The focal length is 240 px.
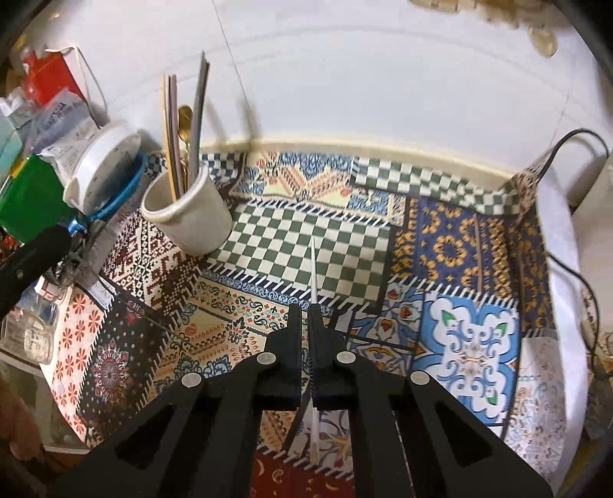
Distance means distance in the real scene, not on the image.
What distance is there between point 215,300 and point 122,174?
0.374 meters

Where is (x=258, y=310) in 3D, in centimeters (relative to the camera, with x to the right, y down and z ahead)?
(-4.4, 5.9, 24.0)

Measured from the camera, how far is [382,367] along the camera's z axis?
0.189 m

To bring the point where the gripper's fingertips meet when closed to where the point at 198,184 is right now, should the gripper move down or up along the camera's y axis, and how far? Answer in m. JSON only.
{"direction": "up", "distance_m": 0.108}

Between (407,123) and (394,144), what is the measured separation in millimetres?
38

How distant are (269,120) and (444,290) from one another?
1.045ft

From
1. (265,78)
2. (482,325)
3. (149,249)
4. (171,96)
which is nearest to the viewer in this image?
(482,325)

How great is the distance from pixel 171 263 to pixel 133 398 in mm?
195

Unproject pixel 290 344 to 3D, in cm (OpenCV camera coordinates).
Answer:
(-0.4, 3.6, 8.8)

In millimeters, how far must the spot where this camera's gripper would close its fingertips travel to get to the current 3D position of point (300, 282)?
120

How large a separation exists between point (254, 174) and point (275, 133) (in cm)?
7.2

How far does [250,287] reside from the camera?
25.4cm

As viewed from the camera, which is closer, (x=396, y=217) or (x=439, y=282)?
(x=439, y=282)

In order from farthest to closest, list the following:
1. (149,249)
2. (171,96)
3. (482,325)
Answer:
(149,249)
(171,96)
(482,325)

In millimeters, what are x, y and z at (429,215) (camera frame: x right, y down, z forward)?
(161, -47, 261)

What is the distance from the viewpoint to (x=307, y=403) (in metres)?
0.184

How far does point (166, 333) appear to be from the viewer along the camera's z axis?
24.1cm

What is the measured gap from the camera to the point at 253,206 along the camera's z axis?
318 millimetres

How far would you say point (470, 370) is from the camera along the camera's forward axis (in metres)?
0.166

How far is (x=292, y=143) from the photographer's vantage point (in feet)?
1.046

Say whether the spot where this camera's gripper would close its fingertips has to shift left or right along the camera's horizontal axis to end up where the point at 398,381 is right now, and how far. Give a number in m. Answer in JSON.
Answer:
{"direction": "right", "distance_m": 0.033}

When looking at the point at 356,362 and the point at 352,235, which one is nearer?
the point at 356,362

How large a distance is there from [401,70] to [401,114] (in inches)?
2.42

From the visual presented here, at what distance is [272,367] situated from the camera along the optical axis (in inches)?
2.94

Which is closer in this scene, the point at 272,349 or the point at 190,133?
the point at 272,349

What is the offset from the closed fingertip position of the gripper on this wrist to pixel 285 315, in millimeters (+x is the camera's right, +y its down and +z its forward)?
(-16, 26, 103)

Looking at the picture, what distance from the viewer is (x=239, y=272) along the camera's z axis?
26.7cm
